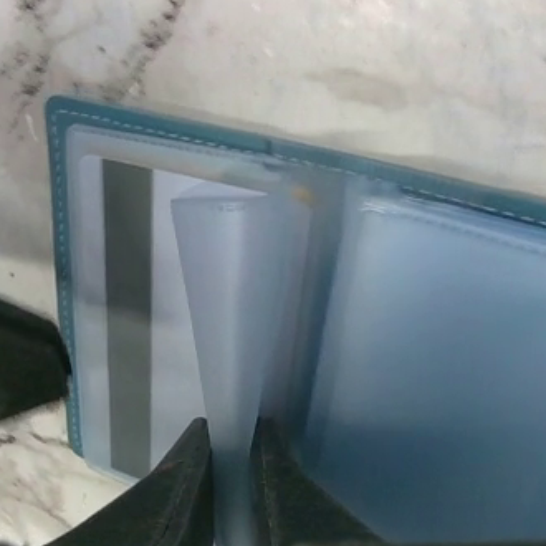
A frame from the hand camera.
How far forward is the translucent pocket leaf at (240,260), measured from the fingertips along where the gripper points (millimeters)?
roughly 20 millimetres

